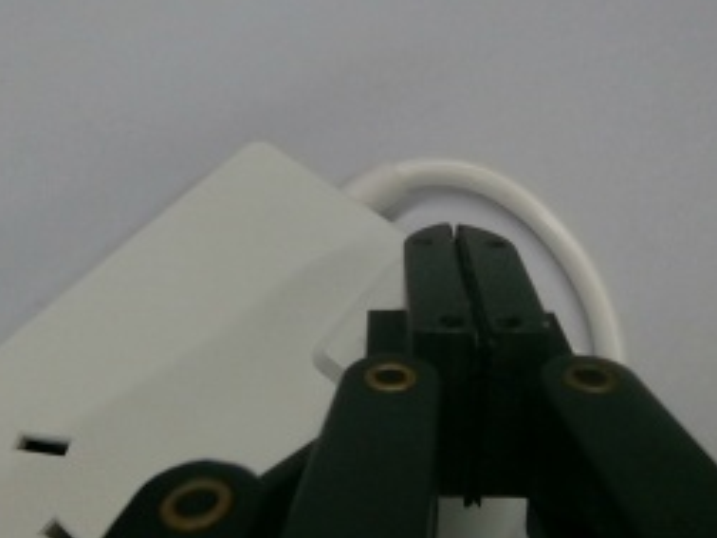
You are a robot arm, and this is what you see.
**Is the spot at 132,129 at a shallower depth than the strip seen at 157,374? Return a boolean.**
False

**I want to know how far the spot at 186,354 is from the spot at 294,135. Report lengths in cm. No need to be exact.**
8 centimetres.

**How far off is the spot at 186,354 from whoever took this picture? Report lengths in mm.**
108 millimetres.

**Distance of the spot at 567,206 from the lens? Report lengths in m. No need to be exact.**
0.16 metres.

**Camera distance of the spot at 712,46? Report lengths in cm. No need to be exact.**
20 centimetres.

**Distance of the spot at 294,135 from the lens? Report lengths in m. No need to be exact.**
0.17 metres.

